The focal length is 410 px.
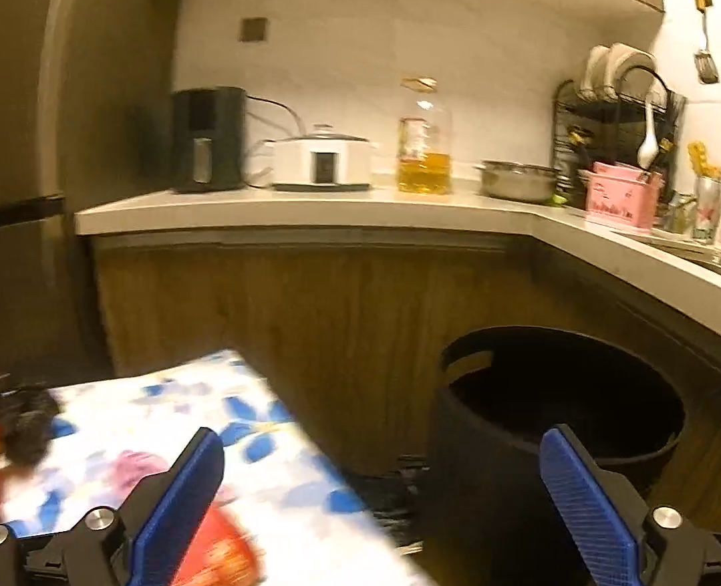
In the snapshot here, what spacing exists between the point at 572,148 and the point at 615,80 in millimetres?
374

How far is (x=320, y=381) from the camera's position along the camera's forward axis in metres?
0.910

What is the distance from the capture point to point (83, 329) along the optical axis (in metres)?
0.776

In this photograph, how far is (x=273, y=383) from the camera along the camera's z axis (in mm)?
905

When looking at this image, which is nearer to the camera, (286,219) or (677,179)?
(286,219)

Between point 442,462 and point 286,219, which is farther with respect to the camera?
point 286,219

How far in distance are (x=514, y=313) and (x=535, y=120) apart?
2.679ft

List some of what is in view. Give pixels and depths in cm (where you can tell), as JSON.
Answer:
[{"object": "red paper cup", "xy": [204, 574], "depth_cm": 16.3}, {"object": "black scrap", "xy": [21, 414]}]

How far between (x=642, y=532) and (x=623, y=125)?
143.3cm

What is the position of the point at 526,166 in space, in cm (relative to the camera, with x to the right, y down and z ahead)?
(47.7, -37.6, 110.0)

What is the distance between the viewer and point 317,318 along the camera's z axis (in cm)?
86.5

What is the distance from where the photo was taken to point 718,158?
741mm

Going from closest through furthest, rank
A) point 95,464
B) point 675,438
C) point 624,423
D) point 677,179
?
1. point 675,438
2. point 95,464
3. point 624,423
4. point 677,179

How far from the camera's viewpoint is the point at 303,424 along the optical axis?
0.943 meters

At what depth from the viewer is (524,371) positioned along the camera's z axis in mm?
420

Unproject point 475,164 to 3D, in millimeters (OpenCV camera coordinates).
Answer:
(384, -440, 1320)

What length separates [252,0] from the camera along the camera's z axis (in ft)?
3.638

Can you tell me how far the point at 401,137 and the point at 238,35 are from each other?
680 mm
